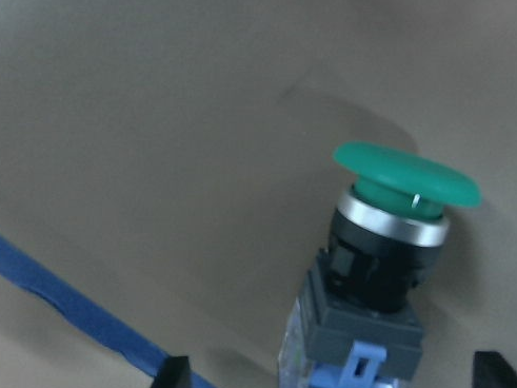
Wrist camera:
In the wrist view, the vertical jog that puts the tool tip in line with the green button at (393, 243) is 5.0 cm up.
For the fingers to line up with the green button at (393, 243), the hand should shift 1.3 cm right.
